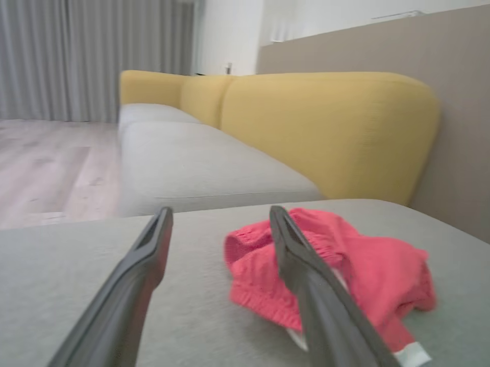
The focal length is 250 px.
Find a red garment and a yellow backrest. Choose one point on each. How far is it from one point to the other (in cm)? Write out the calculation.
Red garment: pixel (381, 265), depth ~ 23.5 cm
Yellow backrest: pixel (343, 124), depth ~ 74.4 cm
Difference in the image plane ~ 35.4 cm
Depth difference = 74.4 - 23.5 = 50.9 cm
Straight-line distance = sqrt(difference in the image plane**2 + depth difference**2) = sqrt(35.4**2 + 50.9**2) = 62.0 cm
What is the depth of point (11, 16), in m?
2.599
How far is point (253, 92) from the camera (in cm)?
125.8
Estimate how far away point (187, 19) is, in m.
3.201
